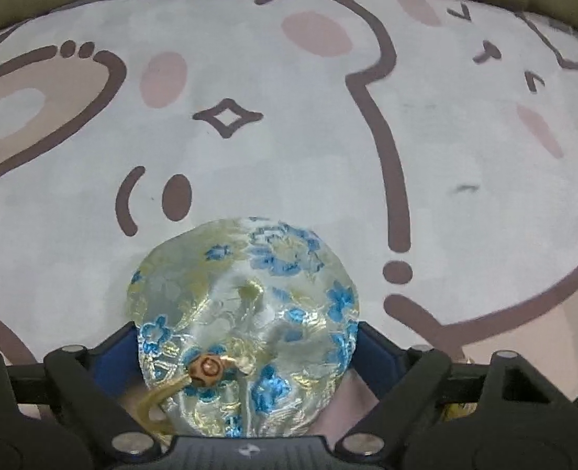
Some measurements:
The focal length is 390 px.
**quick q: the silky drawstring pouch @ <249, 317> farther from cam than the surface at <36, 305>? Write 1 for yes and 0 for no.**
0

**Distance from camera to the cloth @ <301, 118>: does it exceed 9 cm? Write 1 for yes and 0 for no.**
1

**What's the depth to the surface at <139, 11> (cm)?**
24.0 cm.

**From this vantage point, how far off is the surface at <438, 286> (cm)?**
18.0 cm.

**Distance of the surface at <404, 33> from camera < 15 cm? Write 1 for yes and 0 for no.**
0

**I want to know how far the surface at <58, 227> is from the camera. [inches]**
6.7 in.

